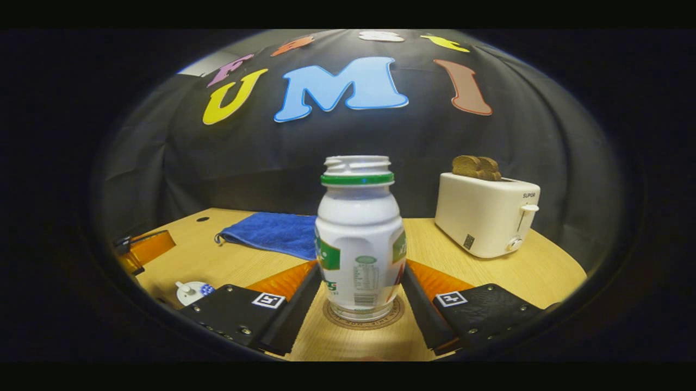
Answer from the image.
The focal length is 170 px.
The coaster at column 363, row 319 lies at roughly 122 mm from the camera.
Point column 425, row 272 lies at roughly 106 mm from the camera.
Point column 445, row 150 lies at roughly 309 mm from the camera.
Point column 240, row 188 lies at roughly 487 mm from the camera.
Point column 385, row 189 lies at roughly 97 mm from the camera.
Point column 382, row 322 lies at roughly 126 mm from the camera.
